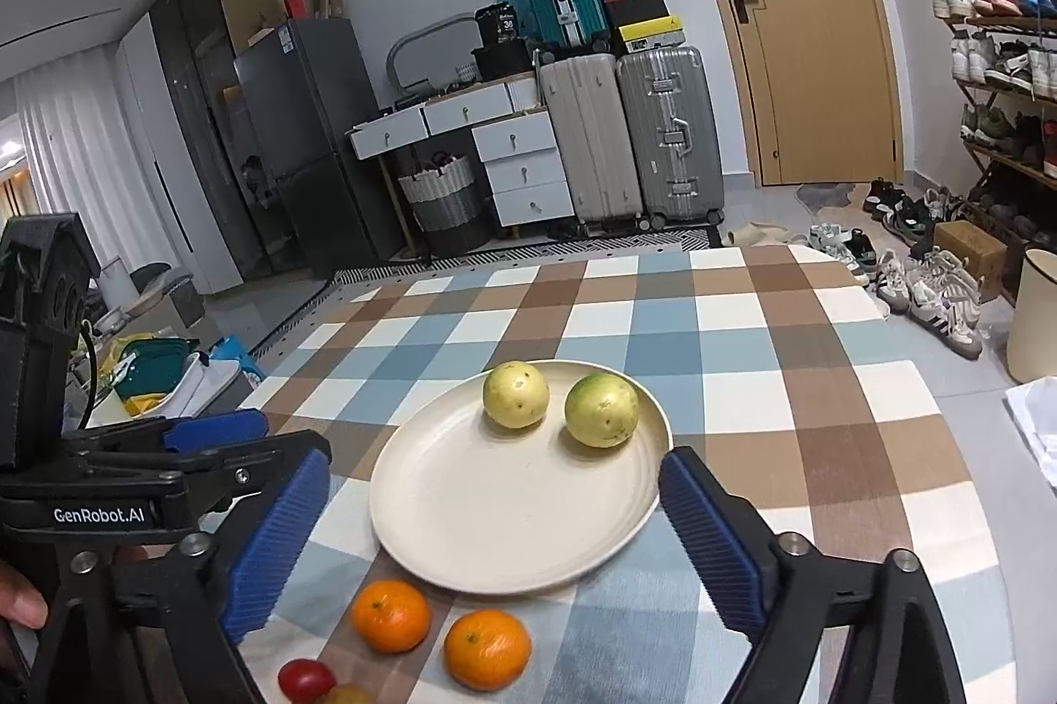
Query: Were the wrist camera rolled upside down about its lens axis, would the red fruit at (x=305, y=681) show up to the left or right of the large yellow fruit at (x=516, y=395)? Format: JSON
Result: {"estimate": "right"}
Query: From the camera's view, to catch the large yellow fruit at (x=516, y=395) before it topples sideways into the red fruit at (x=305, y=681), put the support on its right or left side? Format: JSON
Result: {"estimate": "left"}
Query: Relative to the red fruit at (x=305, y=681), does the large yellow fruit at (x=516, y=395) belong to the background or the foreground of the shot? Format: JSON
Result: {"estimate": "the background"}
